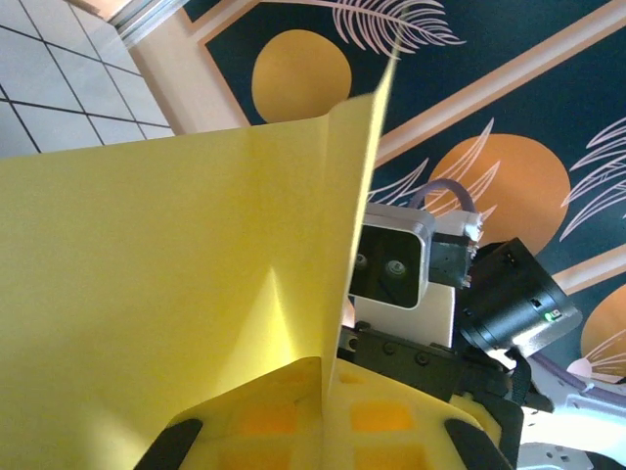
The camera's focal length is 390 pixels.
How far from the camera would you say pixel <525, 407> is? A rough figure will do.
around 28 centimeters
Find the distance between pixel <285, 23> and the camera. A rough figure will do.
around 67 centimeters
Work out how far pixel <373, 83> is from the camera's viewpoint. A rough figure will do.
around 66 centimeters
Who's farther from the camera here, pixel <578, 108> or pixel <417, 333>?
pixel <578, 108>
Has pixel <600, 43> got more than 100 centimeters of space between it and the camera?
no
